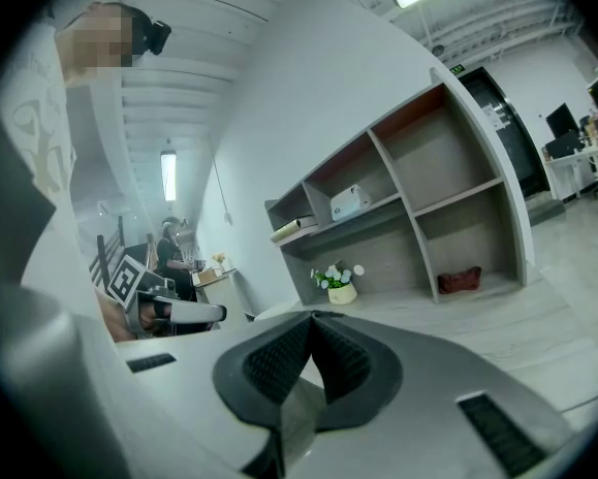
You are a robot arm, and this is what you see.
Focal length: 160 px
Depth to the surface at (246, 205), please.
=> Approx. 134.2 cm.
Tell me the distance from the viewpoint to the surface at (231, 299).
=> Approx. 154.2 cm.
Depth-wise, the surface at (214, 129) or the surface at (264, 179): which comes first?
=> The surface at (264, 179).
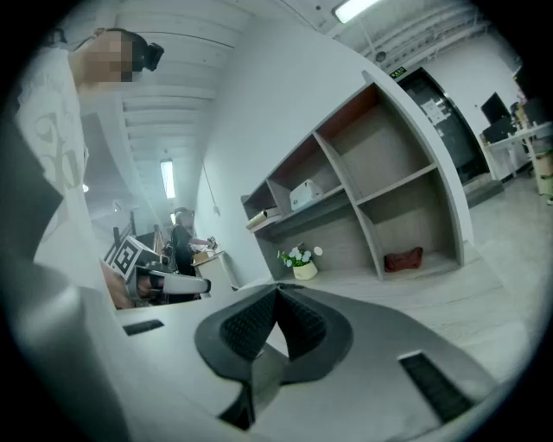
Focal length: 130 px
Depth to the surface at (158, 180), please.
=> Approx. 197.8 cm.
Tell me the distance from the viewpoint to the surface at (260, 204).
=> Approx. 91.4 cm.
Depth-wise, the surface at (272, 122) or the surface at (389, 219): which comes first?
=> The surface at (389, 219).
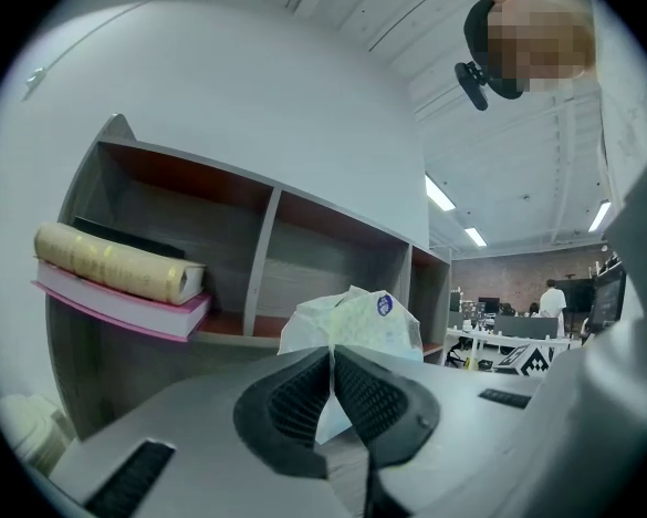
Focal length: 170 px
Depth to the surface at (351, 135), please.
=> Approx. 50.2 cm.
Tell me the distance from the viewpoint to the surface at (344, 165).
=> Approx. 47.1 cm.
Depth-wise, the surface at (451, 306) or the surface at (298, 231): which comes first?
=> The surface at (298, 231).
